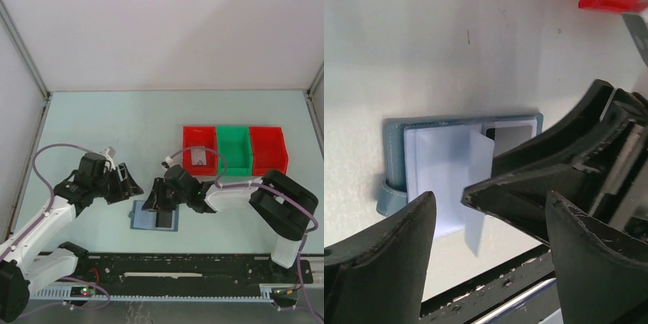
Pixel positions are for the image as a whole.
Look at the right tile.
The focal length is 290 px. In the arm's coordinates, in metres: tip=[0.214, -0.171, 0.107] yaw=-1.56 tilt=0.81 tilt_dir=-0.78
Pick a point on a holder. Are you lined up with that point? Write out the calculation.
Holder: at (394, 136)
Where the gripper would land if lowered vertically: (418, 154)
Error right in the image: about -0.014 m
Error up in the image: about 0.015 m
Image right, in the arm's axes = (cos(yaw), sin(yaw)) = (cos(-1.56), sin(-1.56)) = (0.011, -1.000)
Image up, in the arm's axes = (-sin(yaw), cos(yaw)) = (1.000, 0.011)
Move = error right * image right + error up * image up = -0.014 * (0.011, -1.000) + 0.015 * (1.000, 0.011) = (0.015, 0.014) m
Target = tip + move = (0.214, -0.171) + (0.015, 0.014) = (0.229, -0.157) m
Length of the move = sqrt(0.015^2 + 0.014^2) = 0.021 m
Lined up (within 0.02 m)? 0.021 >= 0.02, so no
